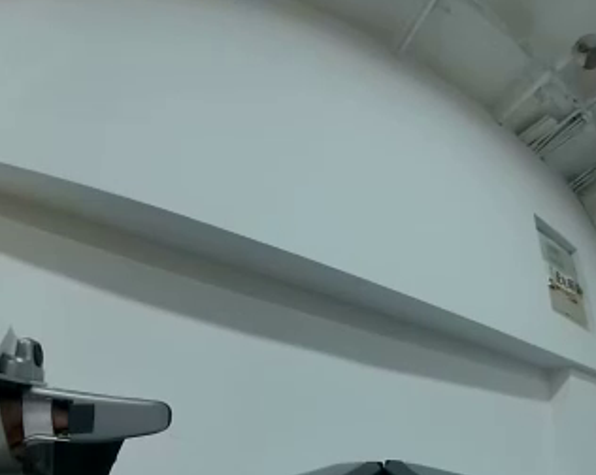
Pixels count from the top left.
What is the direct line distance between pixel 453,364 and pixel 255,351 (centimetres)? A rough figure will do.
62 cm
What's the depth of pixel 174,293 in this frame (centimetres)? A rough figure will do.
70 cm
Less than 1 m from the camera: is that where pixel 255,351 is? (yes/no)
Yes
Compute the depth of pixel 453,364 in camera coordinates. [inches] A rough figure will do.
29 in
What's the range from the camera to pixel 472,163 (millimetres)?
1121 mm
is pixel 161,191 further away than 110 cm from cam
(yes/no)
No
